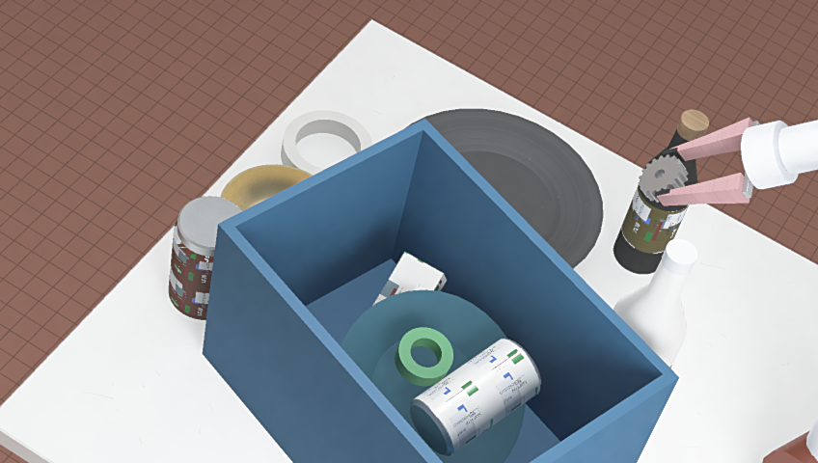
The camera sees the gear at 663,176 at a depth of 1.83 metres.
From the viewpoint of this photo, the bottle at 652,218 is 1.95 metres away.
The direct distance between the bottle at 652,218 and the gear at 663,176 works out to 0.13 metres.
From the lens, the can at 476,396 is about 1.73 metres away.
